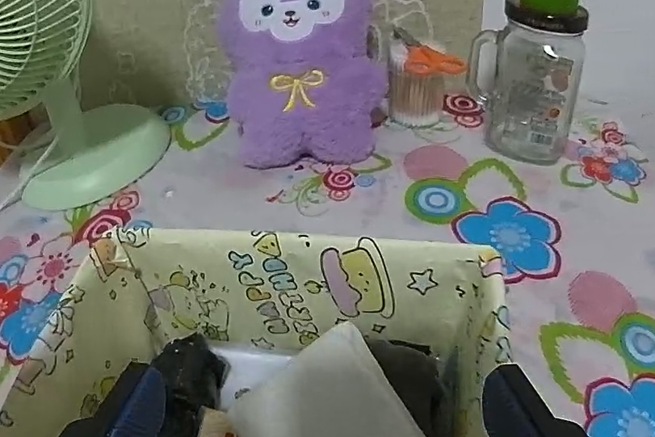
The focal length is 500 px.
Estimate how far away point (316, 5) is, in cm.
38.6
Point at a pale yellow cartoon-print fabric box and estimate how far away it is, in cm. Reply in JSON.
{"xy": [144, 290], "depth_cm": 25.9}
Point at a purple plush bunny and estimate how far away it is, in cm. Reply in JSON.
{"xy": [306, 89], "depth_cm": 39.4}
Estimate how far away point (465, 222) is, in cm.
36.7
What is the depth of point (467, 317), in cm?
22.4
